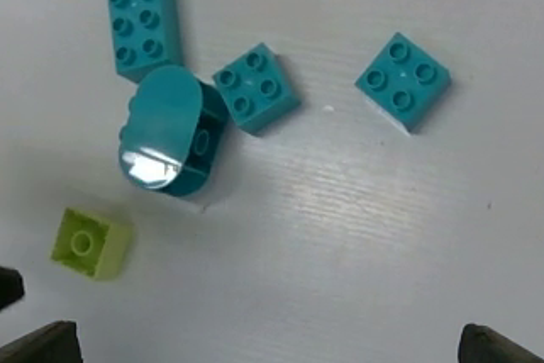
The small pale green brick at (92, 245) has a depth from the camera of 350 mm.
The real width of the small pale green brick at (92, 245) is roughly 37 mm.
